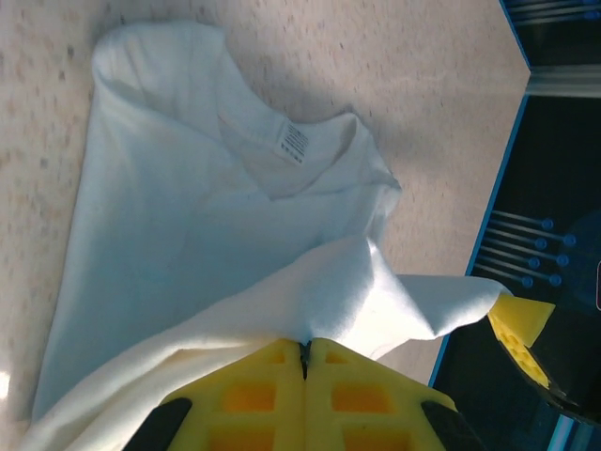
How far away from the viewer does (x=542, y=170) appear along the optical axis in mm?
671

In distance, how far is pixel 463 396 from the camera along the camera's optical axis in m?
0.718

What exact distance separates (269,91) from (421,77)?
8.28 inches

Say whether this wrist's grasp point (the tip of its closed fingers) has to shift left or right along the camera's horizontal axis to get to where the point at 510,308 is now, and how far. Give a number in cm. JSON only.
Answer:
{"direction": "right", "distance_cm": 14.9}

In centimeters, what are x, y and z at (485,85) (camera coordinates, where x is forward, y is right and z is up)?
(50.9, 26.0, 19.6)

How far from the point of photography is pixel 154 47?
0.188 m

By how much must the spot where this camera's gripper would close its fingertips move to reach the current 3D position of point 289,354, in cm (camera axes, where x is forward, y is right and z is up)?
(-1.3, -0.4, 0.6)

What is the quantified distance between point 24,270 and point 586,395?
0.332 meters

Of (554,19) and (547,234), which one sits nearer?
(554,19)

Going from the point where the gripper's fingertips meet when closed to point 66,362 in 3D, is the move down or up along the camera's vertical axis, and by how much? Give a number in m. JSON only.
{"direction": "down", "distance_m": 0.040}

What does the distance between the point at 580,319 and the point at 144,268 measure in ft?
0.930

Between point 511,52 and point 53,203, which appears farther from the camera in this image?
point 511,52

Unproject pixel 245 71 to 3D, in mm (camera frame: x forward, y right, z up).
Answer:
(231, -35, 97)

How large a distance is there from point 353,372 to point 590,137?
767mm

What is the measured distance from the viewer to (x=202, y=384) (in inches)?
2.63

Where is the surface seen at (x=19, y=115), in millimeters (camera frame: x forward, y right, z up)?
(157, -122, 48)

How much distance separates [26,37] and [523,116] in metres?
0.785

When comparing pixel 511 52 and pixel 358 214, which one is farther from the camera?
pixel 511 52

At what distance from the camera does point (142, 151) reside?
7.81 inches

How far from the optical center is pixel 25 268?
0.570 ft

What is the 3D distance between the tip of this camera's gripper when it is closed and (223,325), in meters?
0.054

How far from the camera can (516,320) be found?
0.253m

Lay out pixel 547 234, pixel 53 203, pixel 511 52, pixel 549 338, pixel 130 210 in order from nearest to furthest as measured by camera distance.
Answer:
pixel 53 203
pixel 130 210
pixel 549 338
pixel 511 52
pixel 547 234

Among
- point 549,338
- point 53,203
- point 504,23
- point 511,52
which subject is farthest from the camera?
point 511,52

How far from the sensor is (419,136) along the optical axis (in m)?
0.412

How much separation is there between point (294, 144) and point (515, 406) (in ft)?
2.225

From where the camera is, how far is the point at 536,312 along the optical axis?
248 mm
